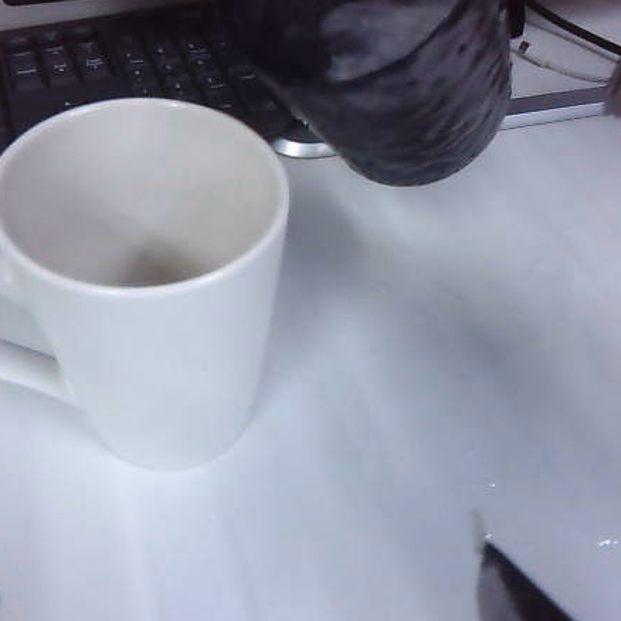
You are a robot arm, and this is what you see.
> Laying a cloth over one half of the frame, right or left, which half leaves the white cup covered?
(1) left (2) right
(1) left
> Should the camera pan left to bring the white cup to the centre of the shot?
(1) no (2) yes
(2) yes
